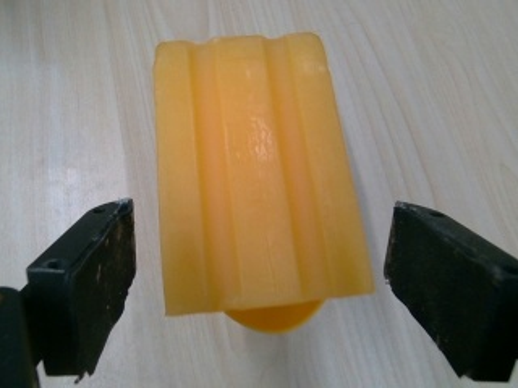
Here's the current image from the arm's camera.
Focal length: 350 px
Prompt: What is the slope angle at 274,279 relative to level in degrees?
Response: 4

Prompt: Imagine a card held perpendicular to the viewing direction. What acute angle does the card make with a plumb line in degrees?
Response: 72

